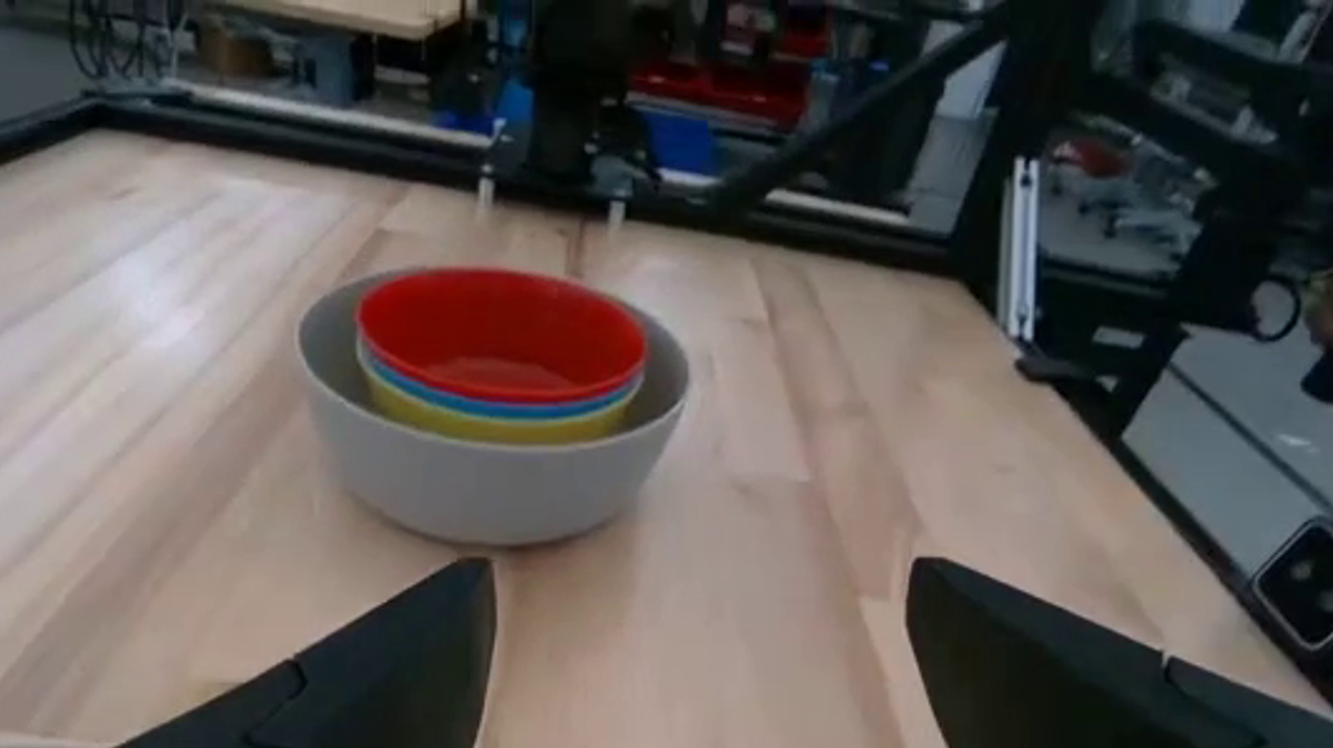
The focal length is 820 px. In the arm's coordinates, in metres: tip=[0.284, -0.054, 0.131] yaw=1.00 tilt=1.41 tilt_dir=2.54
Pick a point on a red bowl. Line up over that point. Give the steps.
Red bowl: pixel (495, 340)
Spot straight below the gripper: below the picture
Gap right in the picture ≈ -0.060 m
Gap up in the picture ≈ 0.254 m
Picture right, in the arm's axes = (cos(yaw), sin(yaw)) = (cos(1.00), sin(1.00)) = (0.540, 0.841)
Picture up, in the arm's axes = (-sin(yaw), cos(yaw)) = (-0.841, 0.540)
Move = gap right · picture right + gap up · picture up = -0.060 · (0.540, 0.841) + 0.254 · (-0.841, 0.540) = (-0.246, 0.087) m
New position = tip + move = (0.284, -0.054) + (-0.246, 0.087) = (0.038, 0.033) m
Distance to move = √((-0.246)² + 0.087²) = 0.261 m
Lined up before the move (within 0.02 m)? 0.261 ≥ 0.02, so no
